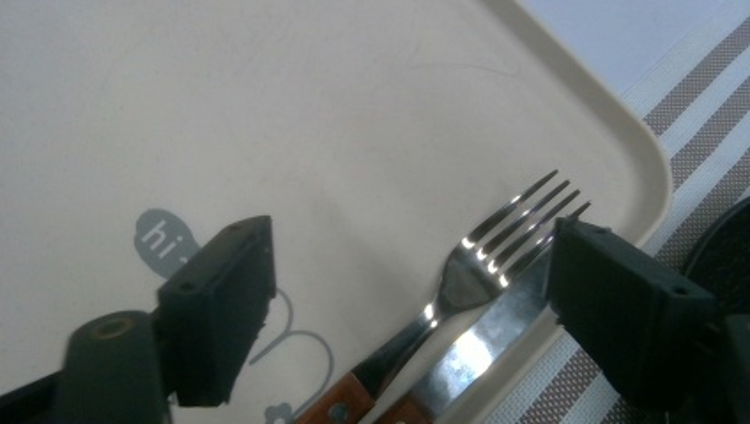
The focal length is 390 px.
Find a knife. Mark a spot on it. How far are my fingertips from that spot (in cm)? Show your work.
Where the fingertips would meet: pixel (404, 234), depth ≈ 11.2 cm
Knife: pixel (485, 340), depth ≈ 14.4 cm
Forward = object depth − fingertip depth = 14.4 − 11.2 = 3.2 cm
Right of the fingertips ≈ 3.3 cm
Down from the fingertips ≈ 4.2 cm
Straight-line distance = √(forward² + right² + down²) = √(3.2² + 3.3² + 4.2²) = 6.2 cm
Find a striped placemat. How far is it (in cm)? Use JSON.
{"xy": [688, 99], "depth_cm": 19.4}
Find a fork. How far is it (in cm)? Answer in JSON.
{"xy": [480, 272], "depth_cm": 15.2}
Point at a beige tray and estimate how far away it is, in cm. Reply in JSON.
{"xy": [358, 119], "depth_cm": 16.2}
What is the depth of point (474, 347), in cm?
14.3
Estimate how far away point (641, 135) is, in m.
0.164
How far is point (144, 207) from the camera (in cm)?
14.2
